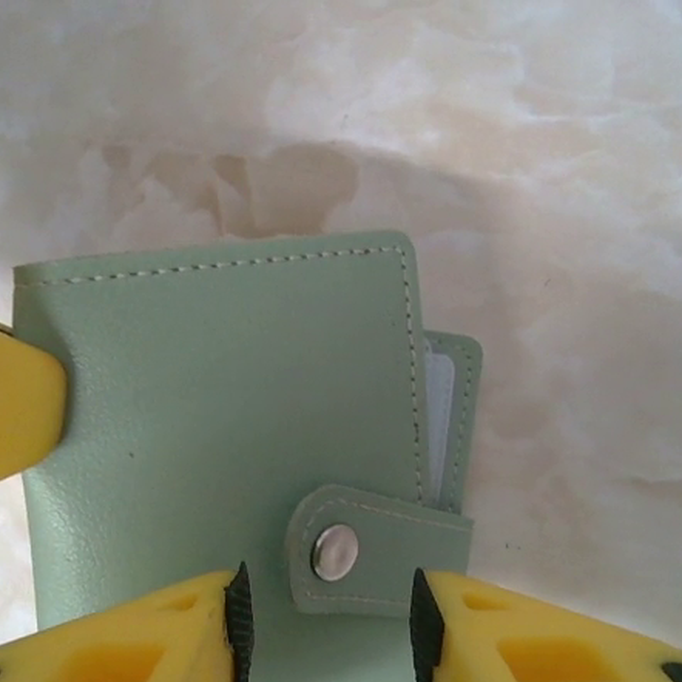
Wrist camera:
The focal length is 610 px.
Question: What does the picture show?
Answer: A sage-green wallet with a snap closure lies on a pale marbled surface, with yellow gripper fingers at the bottom edge.

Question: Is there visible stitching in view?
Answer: Yes, along the edges.

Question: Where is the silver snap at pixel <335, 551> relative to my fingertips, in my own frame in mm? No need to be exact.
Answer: Right: 1mm; up: 1mm; forward: 10mm

